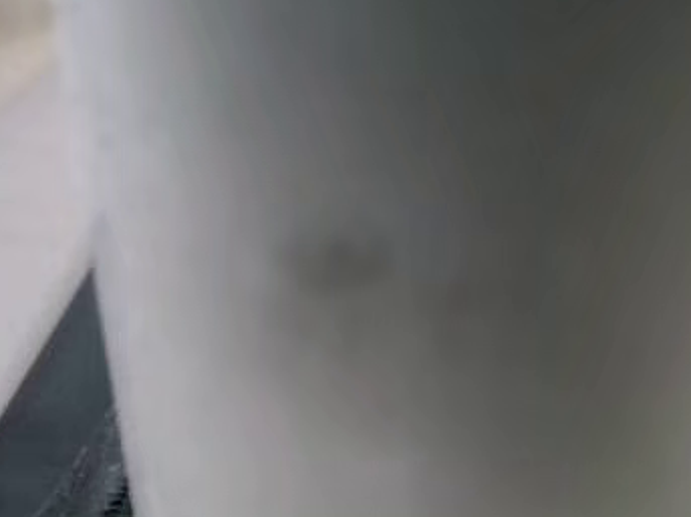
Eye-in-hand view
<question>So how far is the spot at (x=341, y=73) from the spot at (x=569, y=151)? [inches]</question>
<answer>They're about 0.6 inches apart.</answer>
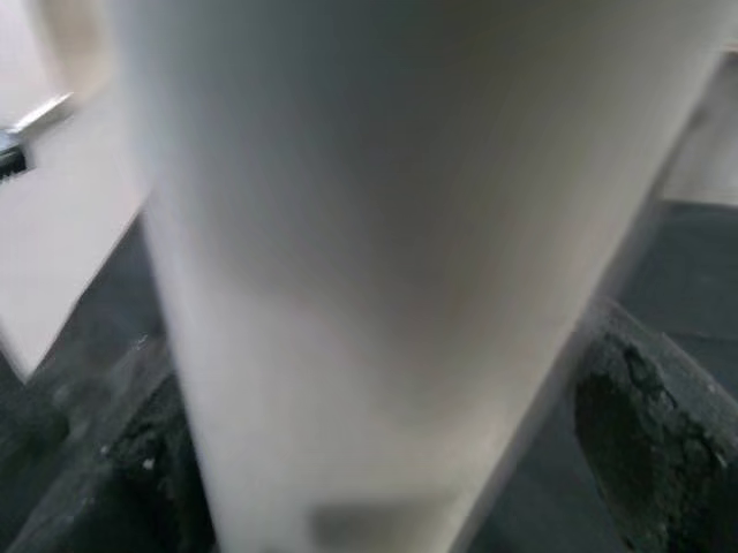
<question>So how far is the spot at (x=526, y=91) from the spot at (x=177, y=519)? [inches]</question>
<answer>They're about 2.8 inches apart.</answer>
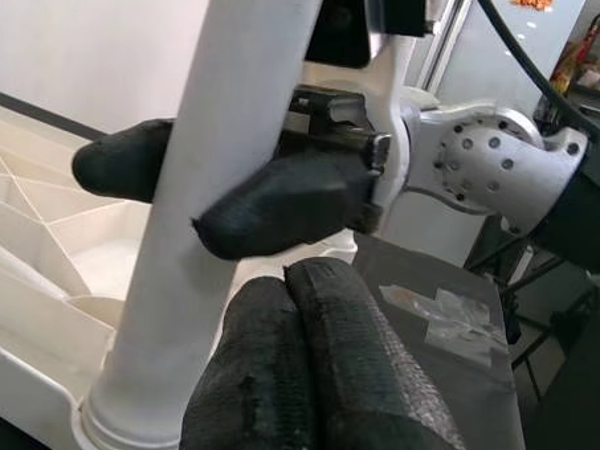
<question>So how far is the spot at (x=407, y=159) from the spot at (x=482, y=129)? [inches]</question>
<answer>They're about 1.5 inches apart.</answer>
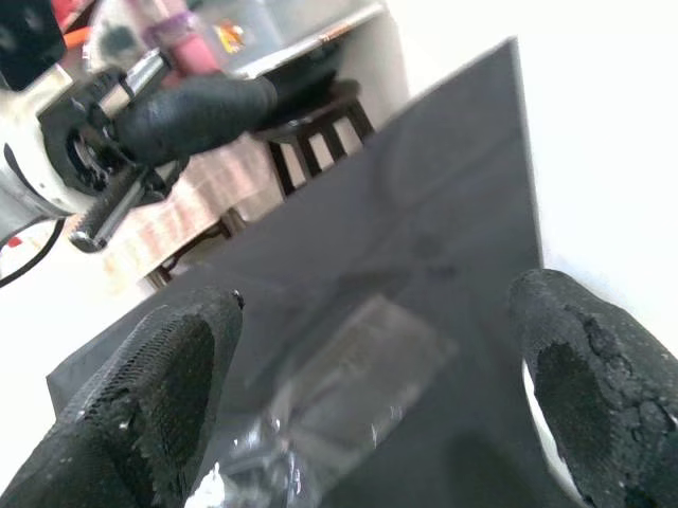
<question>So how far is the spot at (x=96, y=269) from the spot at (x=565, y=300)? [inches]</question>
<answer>They're about 33.4 inches apart.</answer>
